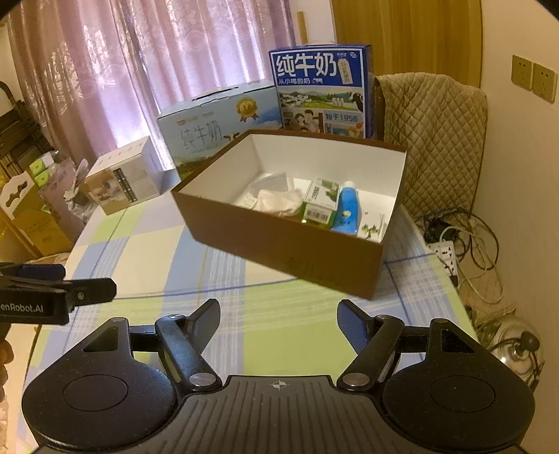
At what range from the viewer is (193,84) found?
1244mm

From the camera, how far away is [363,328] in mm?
95

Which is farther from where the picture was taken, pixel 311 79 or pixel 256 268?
pixel 311 79

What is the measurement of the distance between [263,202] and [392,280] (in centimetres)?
24.3

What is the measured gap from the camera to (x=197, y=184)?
455 mm

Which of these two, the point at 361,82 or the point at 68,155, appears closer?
the point at 361,82

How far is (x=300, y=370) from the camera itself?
0.292 m

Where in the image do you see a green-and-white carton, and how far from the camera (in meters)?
(320, 202), 0.412 meters

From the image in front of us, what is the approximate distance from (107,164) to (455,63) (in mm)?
1031

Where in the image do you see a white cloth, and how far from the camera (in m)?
(279, 202), 0.440 m

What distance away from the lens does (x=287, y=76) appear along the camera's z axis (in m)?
0.519

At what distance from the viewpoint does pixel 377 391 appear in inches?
2.13

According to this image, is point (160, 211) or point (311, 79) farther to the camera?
point (160, 211)

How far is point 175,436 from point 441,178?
0.907 m

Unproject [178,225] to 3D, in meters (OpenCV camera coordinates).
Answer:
(-0.216, -0.034, 0.530)

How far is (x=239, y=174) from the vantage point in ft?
1.816

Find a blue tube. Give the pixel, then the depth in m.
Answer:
(347, 211), 0.448 m

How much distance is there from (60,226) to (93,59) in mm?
1014

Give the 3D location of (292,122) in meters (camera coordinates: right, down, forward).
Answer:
(0.033, -0.298, 0.607)

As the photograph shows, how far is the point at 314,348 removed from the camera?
31.1 centimetres
